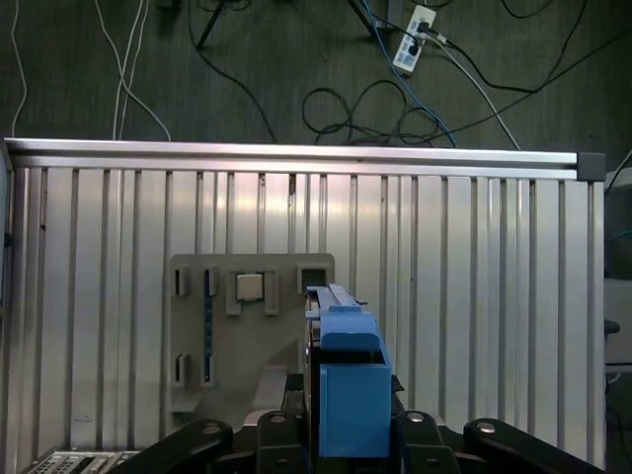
Question: How far does the camera sit from the table near <474, 297> (inches)?
Answer: 20.2

Question: Depth of the disk near <346, 379> from the viewer (inches)?
Answer: 4.4

Question: Which is at a greater distance from the camera, the point at <250, 125> or the point at <466, 208>?
Answer: point at <250, 125>

Question: Camera distance of the point at <614, 72> (inches)?
Answer: 55.7

Question: The point at <345, 359>: more than 2 inches from the lens or not?
Answer: Yes.

Question: Compute the depth of the point at <342, 195> in camera coordinates. I need it in inches.
Answer: 20.2

Question: Where along the depth axis is the point at <295, 355>, counting from the camera (inches)?
Answer: 19.5

Question: Tell me the distance from the camera to the point at <582, 56>. I need it in inches.
Answer: 55.6

